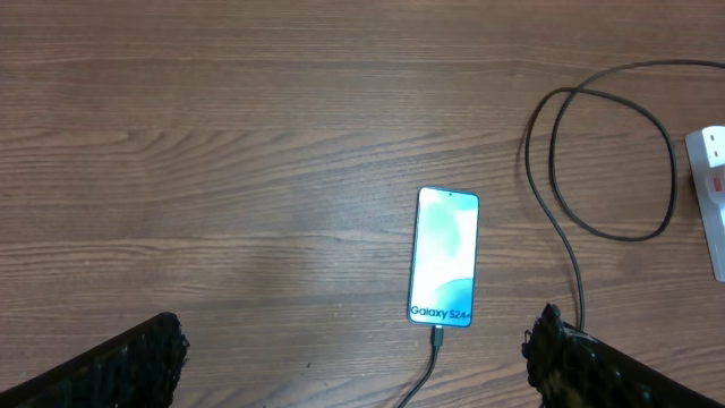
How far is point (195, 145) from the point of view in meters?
0.422

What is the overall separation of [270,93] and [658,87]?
54.0 cm

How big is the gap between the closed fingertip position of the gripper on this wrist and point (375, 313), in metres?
0.337

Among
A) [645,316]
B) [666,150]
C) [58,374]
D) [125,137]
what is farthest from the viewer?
[666,150]

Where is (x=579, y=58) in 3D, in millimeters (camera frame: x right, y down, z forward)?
(302, -204, 510)

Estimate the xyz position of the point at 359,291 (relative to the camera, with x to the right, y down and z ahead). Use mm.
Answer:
(-4, 100, 421)

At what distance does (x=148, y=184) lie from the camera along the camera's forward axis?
0.408 metres

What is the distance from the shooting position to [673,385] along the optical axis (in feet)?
0.203

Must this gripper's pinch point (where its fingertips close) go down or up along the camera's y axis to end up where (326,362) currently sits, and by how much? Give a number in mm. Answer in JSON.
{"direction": "down", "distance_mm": 140}

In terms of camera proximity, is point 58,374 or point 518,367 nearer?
point 58,374

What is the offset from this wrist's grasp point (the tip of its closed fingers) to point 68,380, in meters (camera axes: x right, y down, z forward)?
(-0.049, -0.004, -0.034)

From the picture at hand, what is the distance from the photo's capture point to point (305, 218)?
0.425 metres

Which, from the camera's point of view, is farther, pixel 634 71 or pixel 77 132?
pixel 634 71

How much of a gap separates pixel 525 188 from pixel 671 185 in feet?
0.711

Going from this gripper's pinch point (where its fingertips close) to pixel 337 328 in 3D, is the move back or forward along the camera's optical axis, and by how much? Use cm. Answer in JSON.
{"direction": "forward", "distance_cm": 31.6}

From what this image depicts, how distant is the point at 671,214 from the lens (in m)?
0.488

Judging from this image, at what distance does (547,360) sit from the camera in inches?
3.65

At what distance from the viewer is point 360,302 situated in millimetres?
419

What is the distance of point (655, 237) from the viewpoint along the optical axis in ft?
1.581

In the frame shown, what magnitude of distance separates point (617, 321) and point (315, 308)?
0.377 m

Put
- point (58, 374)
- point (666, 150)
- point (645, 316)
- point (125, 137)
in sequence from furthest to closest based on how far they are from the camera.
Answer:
point (666, 150) → point (645, 316) → point (125, 137) → point (58, 374)

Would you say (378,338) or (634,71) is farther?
(634,71)

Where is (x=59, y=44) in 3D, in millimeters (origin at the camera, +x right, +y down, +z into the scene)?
(-350, -184, 420)

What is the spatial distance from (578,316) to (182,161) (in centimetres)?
50.8

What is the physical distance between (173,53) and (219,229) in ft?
0.718

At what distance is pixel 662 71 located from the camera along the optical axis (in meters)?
0.524

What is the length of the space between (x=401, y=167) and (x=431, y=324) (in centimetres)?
18.8
